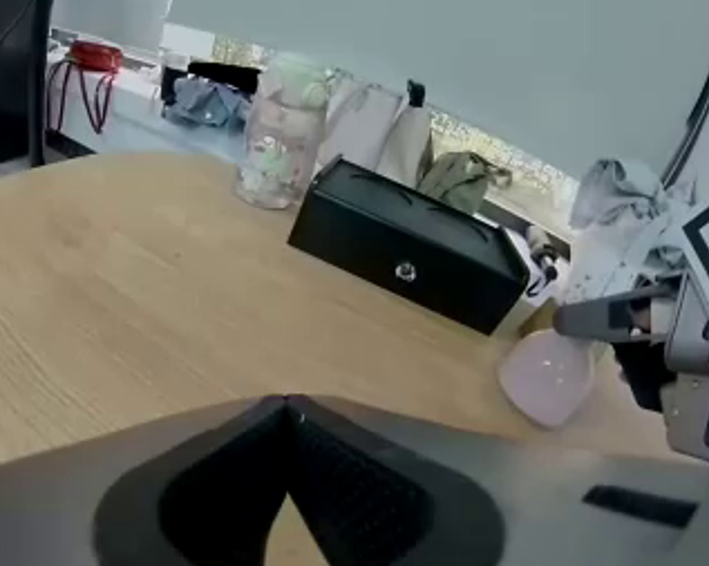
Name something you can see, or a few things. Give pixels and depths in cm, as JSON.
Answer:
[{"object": "container", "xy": [551, 374], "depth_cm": 28.0}]

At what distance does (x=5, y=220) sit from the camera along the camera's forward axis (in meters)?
0.19

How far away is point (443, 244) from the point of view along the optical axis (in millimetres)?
329

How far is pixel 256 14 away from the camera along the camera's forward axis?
0.82 metres

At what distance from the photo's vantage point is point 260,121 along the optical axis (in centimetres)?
33.5

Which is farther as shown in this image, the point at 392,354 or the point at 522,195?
the point at 522,195

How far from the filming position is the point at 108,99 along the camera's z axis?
0.85 m

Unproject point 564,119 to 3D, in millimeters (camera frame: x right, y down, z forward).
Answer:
(625, -441, 859)

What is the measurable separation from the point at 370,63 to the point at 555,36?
0.54 m

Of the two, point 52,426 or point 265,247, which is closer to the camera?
point 52,426

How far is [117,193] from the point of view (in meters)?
0.29

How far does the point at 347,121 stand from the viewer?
769 mm

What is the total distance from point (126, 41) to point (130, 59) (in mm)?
77

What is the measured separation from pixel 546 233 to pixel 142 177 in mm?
1154

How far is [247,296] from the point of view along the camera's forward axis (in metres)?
0.27

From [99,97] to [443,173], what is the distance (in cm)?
114.5

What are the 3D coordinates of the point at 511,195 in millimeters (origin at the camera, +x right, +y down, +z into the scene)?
(550, -287, 1131)

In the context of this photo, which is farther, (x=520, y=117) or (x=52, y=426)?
(x=520, y=117)
